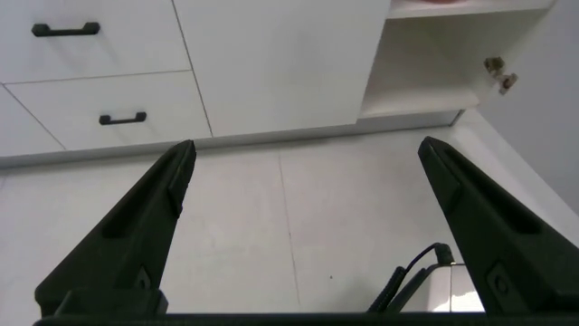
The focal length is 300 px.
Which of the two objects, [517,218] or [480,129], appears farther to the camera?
[480,129]

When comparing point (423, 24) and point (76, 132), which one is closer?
point (76, 132)

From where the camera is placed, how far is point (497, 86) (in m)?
0.789

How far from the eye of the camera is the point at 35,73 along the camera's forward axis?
57.3 centimetres

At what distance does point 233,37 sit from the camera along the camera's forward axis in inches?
22.23

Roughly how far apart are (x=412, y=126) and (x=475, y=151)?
0.201 m

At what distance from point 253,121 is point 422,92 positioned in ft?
1.685

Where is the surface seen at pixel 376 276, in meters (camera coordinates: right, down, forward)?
(0.203, 0.252, 0.688)

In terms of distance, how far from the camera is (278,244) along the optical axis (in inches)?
28.58

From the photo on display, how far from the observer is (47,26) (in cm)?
50.3

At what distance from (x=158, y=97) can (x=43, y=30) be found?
0.213 metres

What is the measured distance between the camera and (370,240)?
73.8 cm

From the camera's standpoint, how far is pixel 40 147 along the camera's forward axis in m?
0.728

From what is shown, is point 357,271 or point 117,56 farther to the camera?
point 357,271

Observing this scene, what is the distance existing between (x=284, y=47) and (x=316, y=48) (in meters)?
0.067

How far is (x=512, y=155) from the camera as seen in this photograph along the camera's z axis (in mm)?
909

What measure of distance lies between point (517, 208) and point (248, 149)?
0.836m

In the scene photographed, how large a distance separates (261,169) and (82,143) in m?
0.455

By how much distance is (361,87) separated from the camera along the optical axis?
72.2 centimetres

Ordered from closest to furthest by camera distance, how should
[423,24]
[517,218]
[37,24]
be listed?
[517,218] < [37,24] < [423,24]

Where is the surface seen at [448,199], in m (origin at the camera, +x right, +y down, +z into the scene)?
(0.058, 0.012, 0.107)

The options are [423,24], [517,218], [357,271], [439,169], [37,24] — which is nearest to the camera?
[517,218]

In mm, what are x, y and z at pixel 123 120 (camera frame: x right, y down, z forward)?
(-371, -105, 661)
